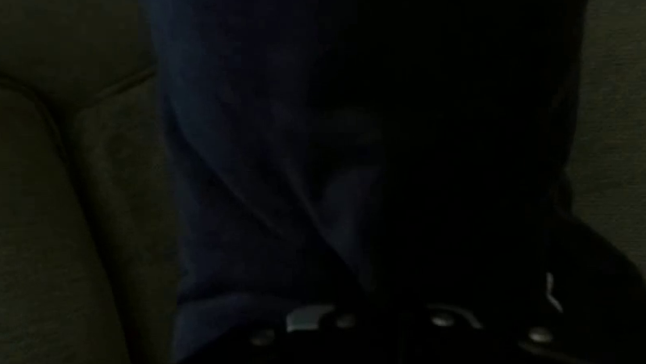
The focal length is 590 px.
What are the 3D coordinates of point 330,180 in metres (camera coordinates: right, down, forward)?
(0.002, 0.000, 0.186)

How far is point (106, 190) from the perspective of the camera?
422 mm

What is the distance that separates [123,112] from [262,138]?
0.27 meters

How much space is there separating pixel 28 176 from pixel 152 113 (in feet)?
0.32

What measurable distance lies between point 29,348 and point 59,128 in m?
0.19

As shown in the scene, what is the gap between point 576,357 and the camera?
0.12 m

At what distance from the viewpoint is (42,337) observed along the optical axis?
0.997 ft

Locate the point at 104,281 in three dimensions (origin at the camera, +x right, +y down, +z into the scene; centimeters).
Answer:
(-15.2, 6.9, 39.5)

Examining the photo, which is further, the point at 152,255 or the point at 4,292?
the point at 152,255

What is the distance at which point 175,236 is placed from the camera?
0.41m

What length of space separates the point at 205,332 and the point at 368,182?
81 mm

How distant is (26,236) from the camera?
12.87 inches

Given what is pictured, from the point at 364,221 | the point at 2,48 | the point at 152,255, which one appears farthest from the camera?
the point at 152,255

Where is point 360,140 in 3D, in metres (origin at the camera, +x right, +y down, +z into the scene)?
(0.011, -0.013, 0.184)

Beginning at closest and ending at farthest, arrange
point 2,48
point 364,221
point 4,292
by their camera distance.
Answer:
point 364,221 < point 4,292 < point 2,48

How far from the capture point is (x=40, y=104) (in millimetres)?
410

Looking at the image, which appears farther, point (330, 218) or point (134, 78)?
point (134, 78)

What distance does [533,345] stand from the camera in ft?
0.39

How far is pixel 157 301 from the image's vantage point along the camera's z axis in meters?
0.41

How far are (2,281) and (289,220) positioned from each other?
192 mm

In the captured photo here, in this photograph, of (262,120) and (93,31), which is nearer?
(262,120)

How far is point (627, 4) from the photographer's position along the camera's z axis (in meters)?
0.37

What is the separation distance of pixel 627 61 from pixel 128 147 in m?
0.32
